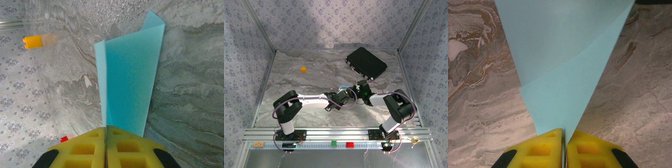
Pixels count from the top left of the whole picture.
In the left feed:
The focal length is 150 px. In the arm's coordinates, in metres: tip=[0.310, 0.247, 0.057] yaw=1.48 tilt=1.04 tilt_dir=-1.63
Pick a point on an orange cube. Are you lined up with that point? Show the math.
Orange cube: pixel (33, 41)
Going straight down, the gripper lands at: (151, 111)
Error right in the image ≈ -0.386 m
Error up in the image ≈ -0.014 m (measured in the arm's xy plane; from this camera angle, the point appears above the landing spot)
Image right, in the arm's axes = (cos(yaw), sin(yaw)) = (cos(1.48), sin(1.48)) = (0.091, 0.996)
Image up, in the arm's axes = (-sin(yaw), cos(yaw)) = (-0.996, 0.091)
Move = error right × image right + error up × image up = -0.386 × (0.091, 0.996) + (-0.014) × (-0.996, 0.091) = (-0.021, -0.386) m
Goal = tip + move = (0.310, 0.247) + (-0.021, -0.386) = (0.289, -0.139) m
Distance to move = √((-0.021)² + (-0.386)²) = 0.387 m
Lined up (within 0.02 m)? 0.387 ≥ 0.02, so no
